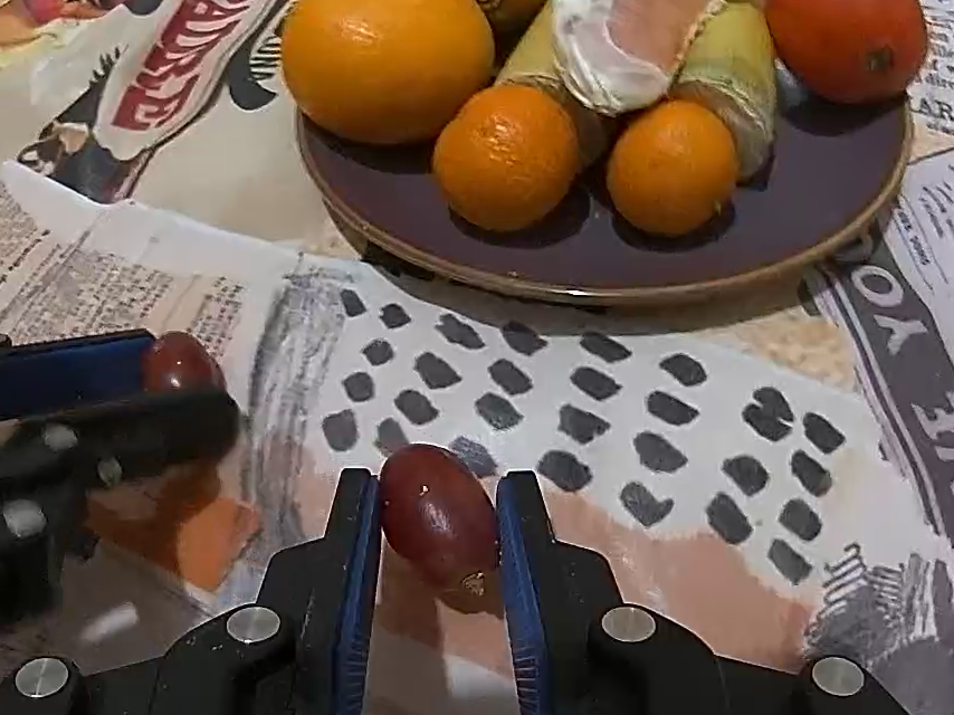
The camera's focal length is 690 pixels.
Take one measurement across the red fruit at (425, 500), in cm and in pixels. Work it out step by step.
True span ~ 2.7 cm
Edges: (395, 451), (473, 575)
Span in the image = sqrt((473 - 395)**2 + (575 - 451)**2) = 146 px
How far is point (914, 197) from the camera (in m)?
0.164
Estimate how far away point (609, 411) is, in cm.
14.9
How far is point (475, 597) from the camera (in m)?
0.129
